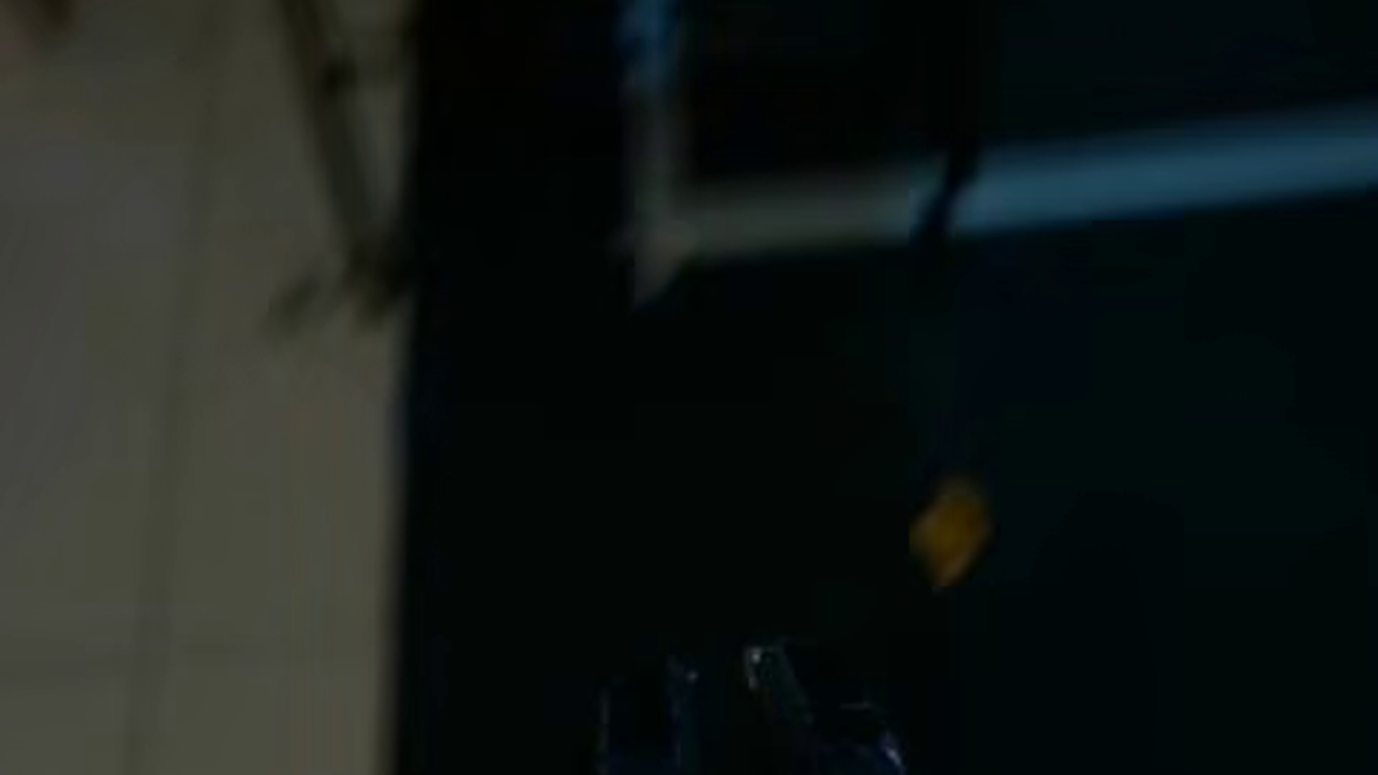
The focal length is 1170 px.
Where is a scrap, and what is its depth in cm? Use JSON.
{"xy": [947, 527], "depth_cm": 75.1}
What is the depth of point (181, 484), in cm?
84.2
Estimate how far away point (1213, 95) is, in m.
0.876
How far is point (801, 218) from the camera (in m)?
0.851
